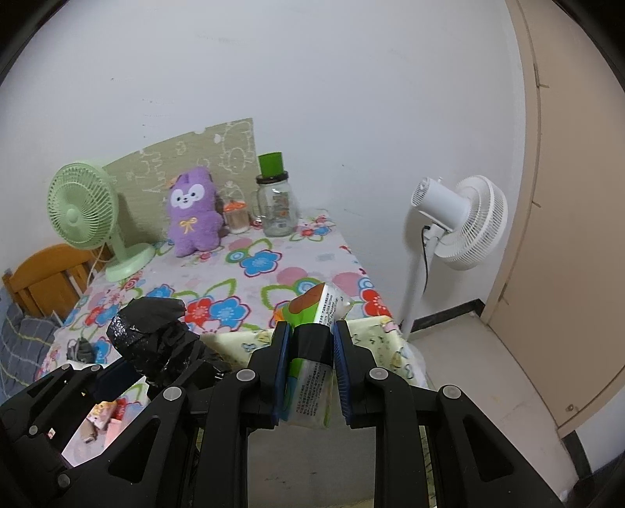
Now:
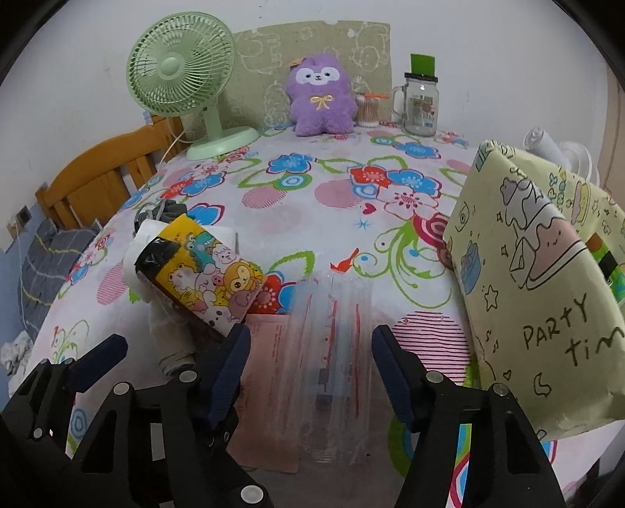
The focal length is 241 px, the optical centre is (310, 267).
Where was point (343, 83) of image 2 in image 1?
[206, 200]
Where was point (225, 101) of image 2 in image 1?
[130, 218]
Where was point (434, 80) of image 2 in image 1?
[284, 177]
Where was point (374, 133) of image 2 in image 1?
[235, 245]
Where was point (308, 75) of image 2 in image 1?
[178, 198]
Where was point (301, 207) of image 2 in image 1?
hidden
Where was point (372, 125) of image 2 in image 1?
[241, 230]
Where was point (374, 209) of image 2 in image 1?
hidden
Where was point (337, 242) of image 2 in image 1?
hidden
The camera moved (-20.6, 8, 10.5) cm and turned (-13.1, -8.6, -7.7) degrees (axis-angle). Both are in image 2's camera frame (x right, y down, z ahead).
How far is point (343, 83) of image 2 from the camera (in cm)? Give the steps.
In image 1: (206, 200)
Lens distortion: too large to triangulate
Estimated depth ≈ 39.0 cm
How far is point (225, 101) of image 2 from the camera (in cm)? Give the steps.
In image 1: (130, 218)
Lens distortion: too large to triangulate
Estimated depth ≈ 48.1 cm
